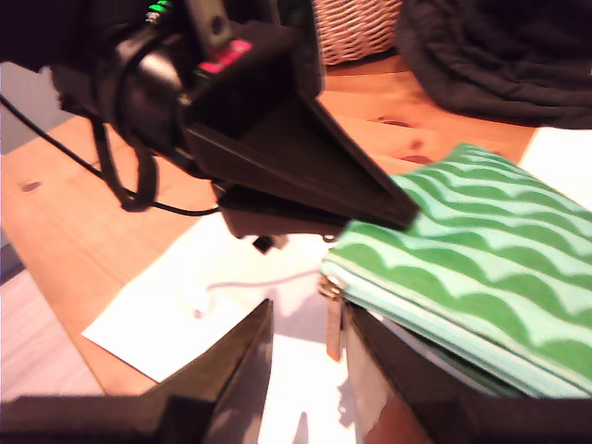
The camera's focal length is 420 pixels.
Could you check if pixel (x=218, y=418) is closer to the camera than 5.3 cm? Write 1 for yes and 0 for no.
0
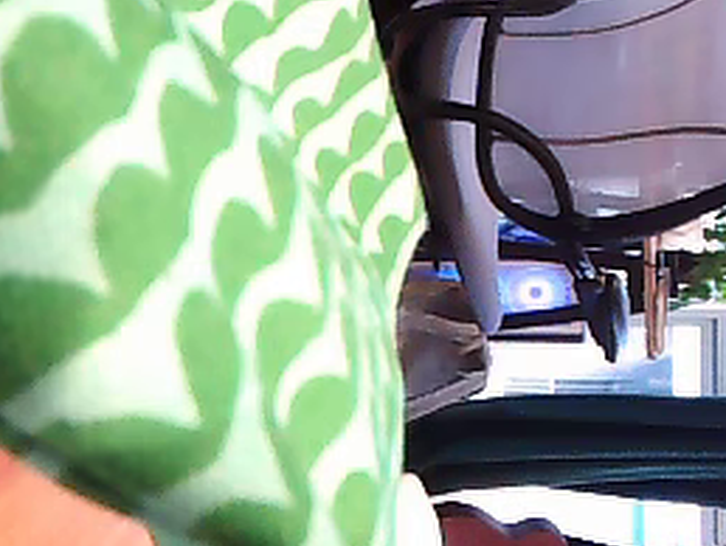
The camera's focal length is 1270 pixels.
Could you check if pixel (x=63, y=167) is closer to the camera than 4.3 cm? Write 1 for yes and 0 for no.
0
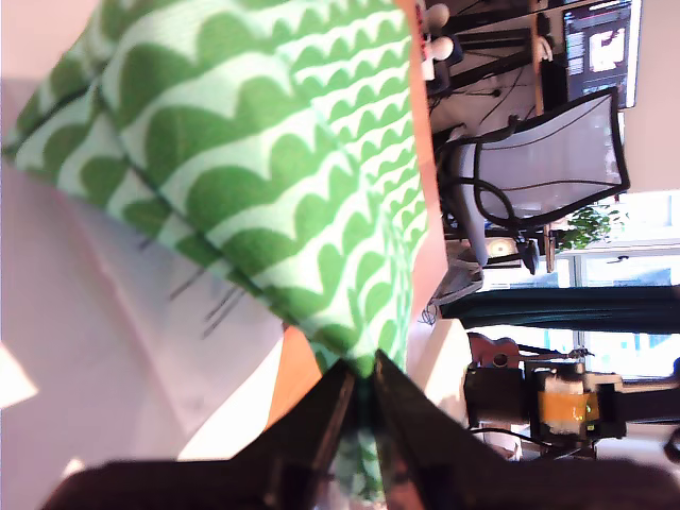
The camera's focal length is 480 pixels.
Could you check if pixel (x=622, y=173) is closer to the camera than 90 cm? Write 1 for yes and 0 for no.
0
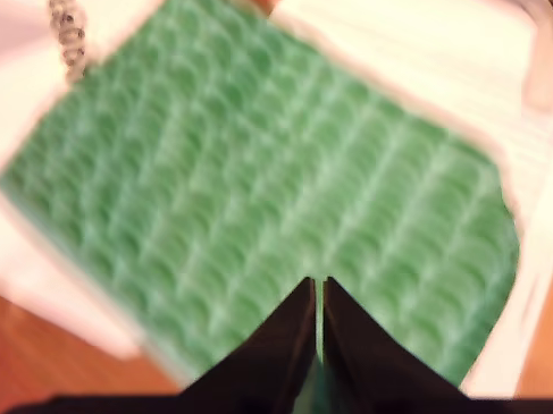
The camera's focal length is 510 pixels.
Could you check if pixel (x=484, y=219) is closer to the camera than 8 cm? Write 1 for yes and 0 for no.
0
